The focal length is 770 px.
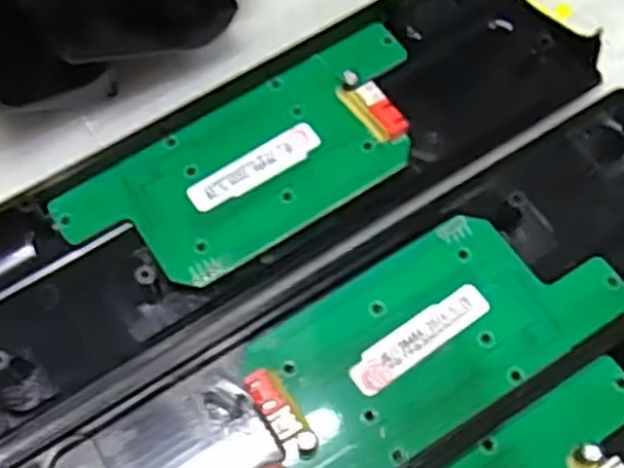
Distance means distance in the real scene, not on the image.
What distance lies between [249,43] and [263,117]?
46 millimetres

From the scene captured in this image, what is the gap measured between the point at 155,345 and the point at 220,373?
0.078ft

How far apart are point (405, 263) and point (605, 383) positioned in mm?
69

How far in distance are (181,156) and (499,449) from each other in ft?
0.456

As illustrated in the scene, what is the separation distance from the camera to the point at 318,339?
24.1 cm

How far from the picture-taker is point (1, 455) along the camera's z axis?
227 millimetres

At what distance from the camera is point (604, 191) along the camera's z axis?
0.897ft

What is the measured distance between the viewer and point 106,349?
246mm

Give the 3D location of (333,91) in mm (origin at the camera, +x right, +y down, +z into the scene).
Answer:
(7, -51, 279)

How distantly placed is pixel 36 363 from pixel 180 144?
0.088 meters

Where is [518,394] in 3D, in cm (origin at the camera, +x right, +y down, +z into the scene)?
(6.1, 4.8, 23.4)

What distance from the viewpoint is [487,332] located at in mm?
242

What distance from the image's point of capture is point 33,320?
24.8 centimetres

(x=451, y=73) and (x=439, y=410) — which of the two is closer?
(x=439, y=410)

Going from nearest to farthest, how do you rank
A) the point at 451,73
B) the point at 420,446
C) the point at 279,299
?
1. the point at 420,446
2. the point at 279,299
3. the point at 451,73

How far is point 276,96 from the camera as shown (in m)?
0.276

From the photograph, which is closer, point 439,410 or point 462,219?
point 439,410

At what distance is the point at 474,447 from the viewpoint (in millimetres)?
227

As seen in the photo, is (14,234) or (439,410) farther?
(14,234)

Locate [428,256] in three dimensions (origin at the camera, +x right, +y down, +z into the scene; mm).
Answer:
(38, 7, 254)

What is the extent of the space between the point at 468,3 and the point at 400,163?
0.253 ft

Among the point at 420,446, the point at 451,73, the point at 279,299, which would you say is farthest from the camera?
the point at 451,73

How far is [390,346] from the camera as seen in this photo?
0.786 feet
